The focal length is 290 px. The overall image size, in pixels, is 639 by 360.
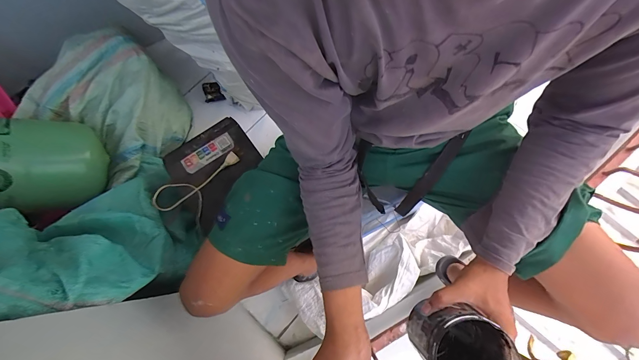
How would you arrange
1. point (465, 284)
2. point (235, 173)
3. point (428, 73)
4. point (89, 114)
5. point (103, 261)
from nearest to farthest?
point (428, 73) < point (465, 284) < point (103, 261) < point (235, 173) < point (89, 114)

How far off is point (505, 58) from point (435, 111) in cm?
9.0

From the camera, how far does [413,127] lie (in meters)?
0.366

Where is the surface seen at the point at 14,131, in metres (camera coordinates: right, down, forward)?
(-0.697, -0.110, 0.661)

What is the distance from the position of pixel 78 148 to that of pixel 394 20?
950 millimetres

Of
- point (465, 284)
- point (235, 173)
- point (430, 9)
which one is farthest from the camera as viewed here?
point (235, 173)

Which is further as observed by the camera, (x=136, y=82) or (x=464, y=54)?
(x=136, y=82)

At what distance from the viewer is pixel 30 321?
0.340 m

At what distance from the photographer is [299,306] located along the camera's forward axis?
2.982 feet

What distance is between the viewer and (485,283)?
0.371m

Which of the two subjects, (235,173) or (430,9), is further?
(235,173)

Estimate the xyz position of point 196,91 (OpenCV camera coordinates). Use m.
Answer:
(-0.520, -0.374, 1.229)

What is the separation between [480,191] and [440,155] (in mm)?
89

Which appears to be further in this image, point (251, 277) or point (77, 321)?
point (251, 277)

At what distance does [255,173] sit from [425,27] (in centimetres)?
35.8

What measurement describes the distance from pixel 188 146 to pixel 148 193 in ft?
0.510

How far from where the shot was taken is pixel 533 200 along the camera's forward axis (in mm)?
382

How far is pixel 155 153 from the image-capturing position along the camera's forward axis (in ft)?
3.186

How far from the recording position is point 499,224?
396 mm

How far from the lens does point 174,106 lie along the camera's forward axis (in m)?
1.049

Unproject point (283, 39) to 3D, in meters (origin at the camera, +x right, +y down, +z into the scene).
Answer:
(-0.027, -0.106, 0.219)

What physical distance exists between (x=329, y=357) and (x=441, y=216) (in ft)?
2.703

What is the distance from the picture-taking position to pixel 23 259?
1.364 feet
